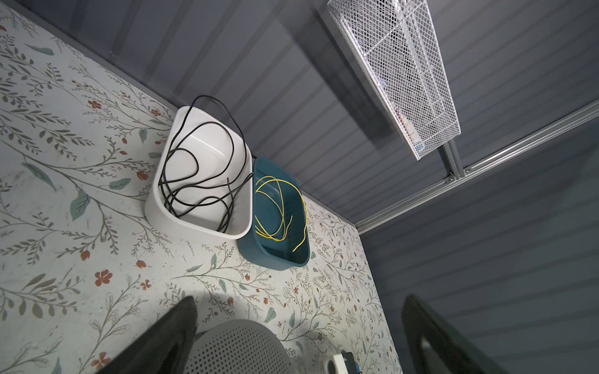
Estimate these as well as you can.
forward gap from the gripper tips along the gripper's pointing direction to the white plastic tub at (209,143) - 401 mm
the blue bin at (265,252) ahead of fingertips along the approach axis - 225 mm
